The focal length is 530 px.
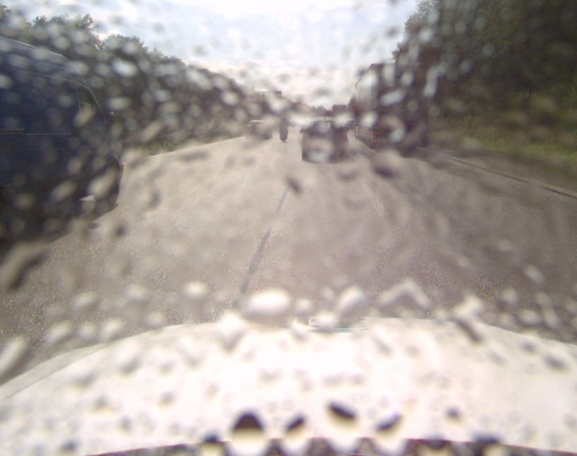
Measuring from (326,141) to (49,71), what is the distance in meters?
12.2

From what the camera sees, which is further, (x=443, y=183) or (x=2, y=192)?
(x=443, y=183)

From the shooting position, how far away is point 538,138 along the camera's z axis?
26498 mm

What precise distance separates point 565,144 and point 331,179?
49.6ft

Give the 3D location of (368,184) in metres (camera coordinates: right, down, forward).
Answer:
(1.88, -1.02, 12.36)

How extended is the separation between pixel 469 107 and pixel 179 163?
30630 mm

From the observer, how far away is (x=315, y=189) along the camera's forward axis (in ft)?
38.0

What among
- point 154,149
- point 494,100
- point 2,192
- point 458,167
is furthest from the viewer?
point 494,100

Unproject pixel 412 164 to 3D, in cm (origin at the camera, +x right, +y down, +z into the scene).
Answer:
(409, -204, 1711)

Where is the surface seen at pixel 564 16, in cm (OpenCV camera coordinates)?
(1661, -1232, 2927)

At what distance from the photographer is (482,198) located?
9.88 m

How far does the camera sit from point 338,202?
9.74m

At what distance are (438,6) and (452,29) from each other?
7923 millimetres

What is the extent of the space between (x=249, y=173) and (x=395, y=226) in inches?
334

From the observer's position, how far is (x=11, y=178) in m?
6.69

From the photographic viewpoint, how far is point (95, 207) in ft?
30.1

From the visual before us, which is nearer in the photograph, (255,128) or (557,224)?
(557,224)

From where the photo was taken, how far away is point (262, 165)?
1780 cm

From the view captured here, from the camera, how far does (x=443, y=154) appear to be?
21.5 m

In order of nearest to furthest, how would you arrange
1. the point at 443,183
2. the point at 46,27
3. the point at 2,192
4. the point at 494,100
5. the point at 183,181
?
the point at 2,192 < the point at 443,183 < the point at 183,181 < the point at 494,100 < the point at 46,27

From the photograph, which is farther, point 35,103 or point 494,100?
point 494,100

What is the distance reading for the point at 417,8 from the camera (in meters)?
54.2

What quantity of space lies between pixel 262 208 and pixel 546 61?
34.6 m
